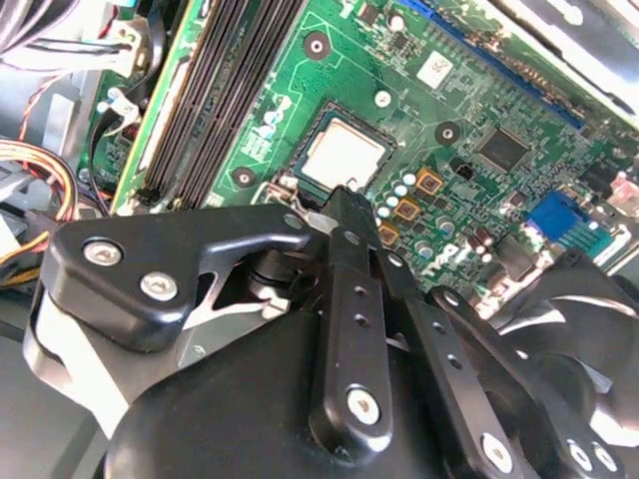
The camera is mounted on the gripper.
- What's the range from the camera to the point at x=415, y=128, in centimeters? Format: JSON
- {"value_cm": 19.5}
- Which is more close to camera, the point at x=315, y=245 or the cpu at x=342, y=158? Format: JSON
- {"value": "point at x=315, y=245"}
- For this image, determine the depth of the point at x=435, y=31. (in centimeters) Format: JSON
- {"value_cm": 17.3}
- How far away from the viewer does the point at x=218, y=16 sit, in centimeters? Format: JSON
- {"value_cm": 16.7}
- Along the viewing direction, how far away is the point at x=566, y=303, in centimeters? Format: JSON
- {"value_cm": 16.5}
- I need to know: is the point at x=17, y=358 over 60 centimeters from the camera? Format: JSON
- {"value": false}
